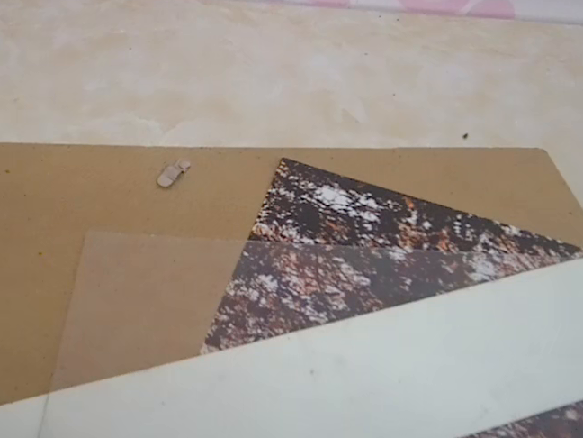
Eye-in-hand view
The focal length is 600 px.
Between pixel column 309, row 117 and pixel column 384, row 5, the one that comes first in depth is pixel column 309, row 117.
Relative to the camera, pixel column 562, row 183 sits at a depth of 0.331 meters.
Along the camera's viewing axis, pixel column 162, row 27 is 0.387 meters out.
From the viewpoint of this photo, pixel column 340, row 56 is 0.388 meters away.
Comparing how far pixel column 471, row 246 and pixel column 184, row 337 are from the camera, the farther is pixel column 471, row 246.
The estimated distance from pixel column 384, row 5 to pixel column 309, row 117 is 0.171 meters.
